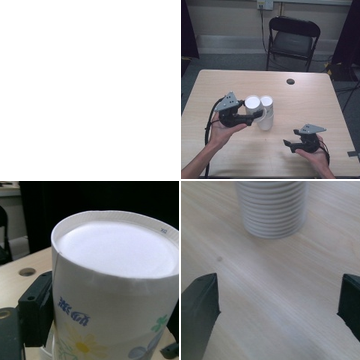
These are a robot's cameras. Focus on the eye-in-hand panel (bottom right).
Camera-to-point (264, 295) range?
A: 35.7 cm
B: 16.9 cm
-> B: 16.9 cm
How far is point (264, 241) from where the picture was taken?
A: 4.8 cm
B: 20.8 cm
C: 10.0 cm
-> B: 20.8 cm
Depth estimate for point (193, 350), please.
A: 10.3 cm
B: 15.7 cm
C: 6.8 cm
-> C: 6.8 cm
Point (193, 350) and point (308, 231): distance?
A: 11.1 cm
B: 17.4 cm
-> B: 17.4 cm
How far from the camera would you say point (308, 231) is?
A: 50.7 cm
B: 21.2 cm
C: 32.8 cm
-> B: 21.2 cm
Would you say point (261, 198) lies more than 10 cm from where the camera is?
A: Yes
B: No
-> A: Yes
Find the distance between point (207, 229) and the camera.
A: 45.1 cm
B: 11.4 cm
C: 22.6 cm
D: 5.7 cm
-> C: 22.6 cm
